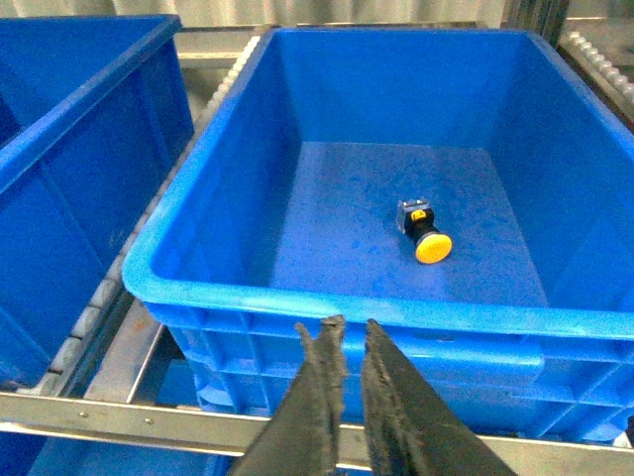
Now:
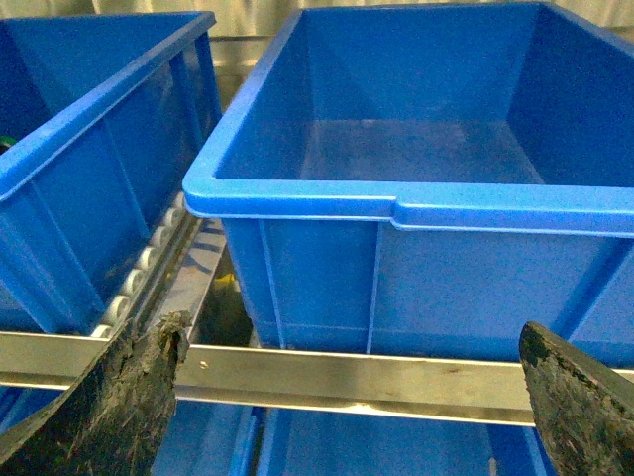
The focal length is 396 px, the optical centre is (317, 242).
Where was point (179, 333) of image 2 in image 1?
on the gripper
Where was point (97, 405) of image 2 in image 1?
on the gripper
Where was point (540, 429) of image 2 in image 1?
on the gripper
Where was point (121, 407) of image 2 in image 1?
on the gripper
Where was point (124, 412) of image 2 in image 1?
on the gripper
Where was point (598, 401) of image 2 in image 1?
on the gripper
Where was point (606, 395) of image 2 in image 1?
on the gripper
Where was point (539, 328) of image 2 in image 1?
on the gripper
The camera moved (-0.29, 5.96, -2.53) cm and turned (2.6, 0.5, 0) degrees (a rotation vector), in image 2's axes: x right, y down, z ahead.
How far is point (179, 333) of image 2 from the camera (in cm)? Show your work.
In image 1: it moves with the camera, so can't triangulate
Depth by eye ≈ 9.5 cm
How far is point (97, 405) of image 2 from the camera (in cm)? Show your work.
In image 1: it moves with the camera, so can't triangulate
Depth by eye ≈ 6.9 cm
